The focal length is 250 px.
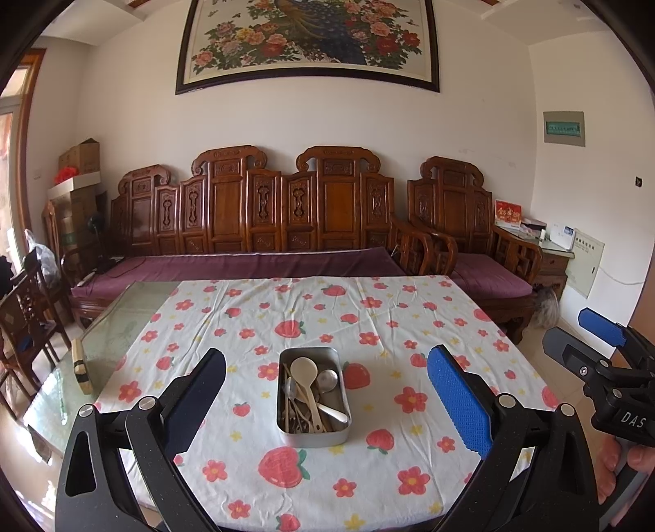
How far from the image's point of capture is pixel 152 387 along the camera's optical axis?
42.6 centimetres

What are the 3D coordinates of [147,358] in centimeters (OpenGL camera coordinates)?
(-46.3, -20.6, -50.3)

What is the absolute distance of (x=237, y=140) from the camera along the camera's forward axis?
4.481ft

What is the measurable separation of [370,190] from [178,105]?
1473 millimetres

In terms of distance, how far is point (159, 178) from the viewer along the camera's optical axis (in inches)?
53.97

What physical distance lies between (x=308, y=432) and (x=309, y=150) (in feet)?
4.795

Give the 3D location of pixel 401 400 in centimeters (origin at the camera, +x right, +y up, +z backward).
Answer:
(15.0, -24.6, -45.1)

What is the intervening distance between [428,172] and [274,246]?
1.124 meters

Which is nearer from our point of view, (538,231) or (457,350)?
(457,350)

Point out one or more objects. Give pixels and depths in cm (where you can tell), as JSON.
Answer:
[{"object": "cream plastic spoon", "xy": [305, 370], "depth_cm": 49.2}, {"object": "rectangular metal tin", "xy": [342, 432], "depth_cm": 34.2}, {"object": "small brush", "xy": [82, 368]}]

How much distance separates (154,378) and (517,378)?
0.873 m

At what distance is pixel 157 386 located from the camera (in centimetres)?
43.3

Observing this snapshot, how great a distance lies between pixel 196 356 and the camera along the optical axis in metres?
0.539

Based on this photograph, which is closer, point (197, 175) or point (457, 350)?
point (457, 350)

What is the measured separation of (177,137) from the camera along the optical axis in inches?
51.22

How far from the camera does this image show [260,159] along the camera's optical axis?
54.98 inches

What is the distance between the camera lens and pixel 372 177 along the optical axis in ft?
4.801

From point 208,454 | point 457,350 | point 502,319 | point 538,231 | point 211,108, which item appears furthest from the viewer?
point 538,231
